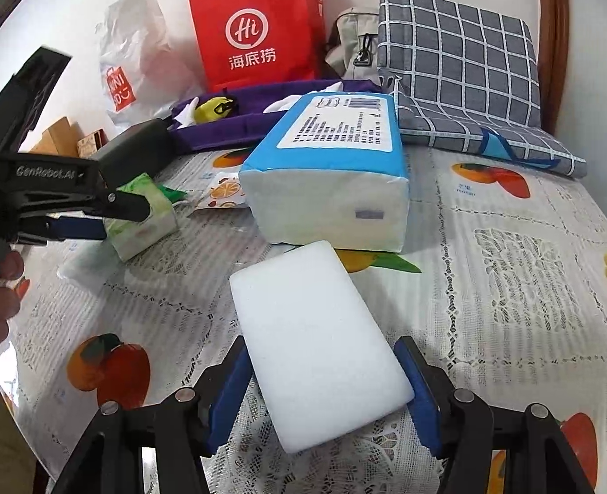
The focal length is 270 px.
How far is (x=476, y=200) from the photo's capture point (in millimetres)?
186

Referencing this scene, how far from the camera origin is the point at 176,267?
0.564ft

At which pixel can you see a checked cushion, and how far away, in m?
(457,67), 0.289 m

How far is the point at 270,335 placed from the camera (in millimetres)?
101

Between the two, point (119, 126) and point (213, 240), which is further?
point (119, 126)

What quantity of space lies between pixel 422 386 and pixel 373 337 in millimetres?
27

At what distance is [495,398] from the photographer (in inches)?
3.37

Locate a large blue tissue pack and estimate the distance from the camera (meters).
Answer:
(332, 182), 0.132 meters

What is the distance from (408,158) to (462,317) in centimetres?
17.2

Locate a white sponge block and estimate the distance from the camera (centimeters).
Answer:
[315,338], 9.7 centimeters

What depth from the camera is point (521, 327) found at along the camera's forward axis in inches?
4.19

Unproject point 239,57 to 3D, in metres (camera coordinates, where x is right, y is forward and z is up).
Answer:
(-0.127, 0.418, 0.360)

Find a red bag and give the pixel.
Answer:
(257, 31)

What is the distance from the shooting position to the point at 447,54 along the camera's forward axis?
0.284m

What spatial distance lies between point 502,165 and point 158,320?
33.3 cm

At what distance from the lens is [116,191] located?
142mm

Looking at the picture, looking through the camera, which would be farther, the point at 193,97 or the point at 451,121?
the point at 193,97

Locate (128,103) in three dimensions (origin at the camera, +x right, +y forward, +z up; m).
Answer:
(-0.366, 0.425, 0.304)

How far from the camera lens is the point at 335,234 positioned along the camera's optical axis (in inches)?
6.16

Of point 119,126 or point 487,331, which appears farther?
point 119,126

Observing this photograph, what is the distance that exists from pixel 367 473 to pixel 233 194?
211 mm
